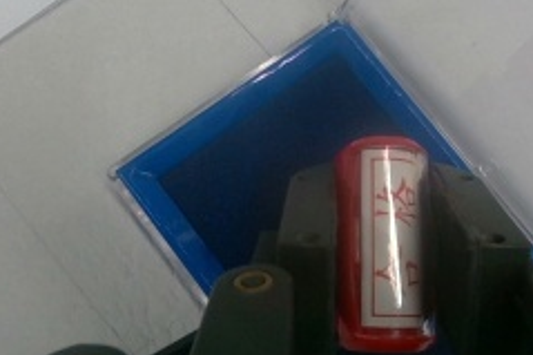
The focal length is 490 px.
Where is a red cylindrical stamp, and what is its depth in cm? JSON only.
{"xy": [382, 161], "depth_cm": 9.2}
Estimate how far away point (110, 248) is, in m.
0.15
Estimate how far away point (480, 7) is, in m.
0.18
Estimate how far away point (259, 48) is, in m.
0.17
